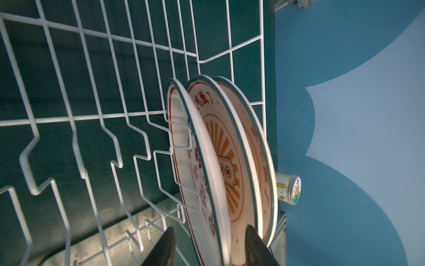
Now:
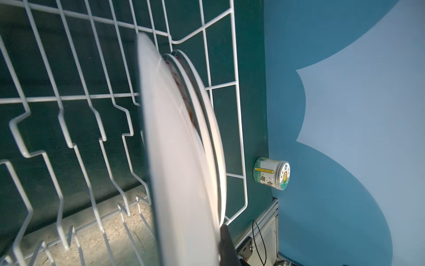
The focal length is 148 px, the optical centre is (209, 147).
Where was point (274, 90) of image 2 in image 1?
[284, 106]
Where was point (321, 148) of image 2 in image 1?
[331, 163]
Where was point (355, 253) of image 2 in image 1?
out of view
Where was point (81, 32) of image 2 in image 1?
[125, 53]
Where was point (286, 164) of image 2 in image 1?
[298, 179]
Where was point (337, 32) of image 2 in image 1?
[346, 55]
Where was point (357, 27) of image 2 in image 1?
[365, 51]
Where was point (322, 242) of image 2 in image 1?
[333, 259]
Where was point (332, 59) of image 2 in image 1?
[341, 79]
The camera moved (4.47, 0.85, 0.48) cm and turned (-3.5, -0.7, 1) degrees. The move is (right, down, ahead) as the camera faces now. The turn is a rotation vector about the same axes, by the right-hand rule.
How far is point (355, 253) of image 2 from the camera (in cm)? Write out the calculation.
Match in image 1: out of view, so can't triangulate
Estimated depth ~ 49.5 cm
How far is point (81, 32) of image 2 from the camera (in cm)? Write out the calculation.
Match in image 1: (125, 53)
Lens distortion: small, but non-square pixels can throw off triangulation
Estimated depth ~ 17.5 cm
